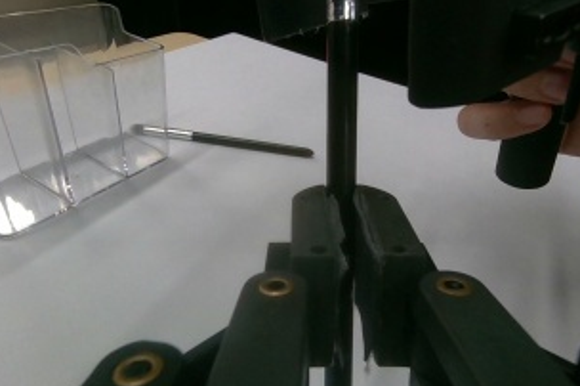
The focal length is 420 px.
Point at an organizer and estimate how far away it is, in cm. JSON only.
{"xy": [33, 86], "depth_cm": 20.7}
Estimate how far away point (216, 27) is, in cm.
115.2
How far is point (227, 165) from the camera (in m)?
0.323
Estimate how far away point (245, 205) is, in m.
0.287
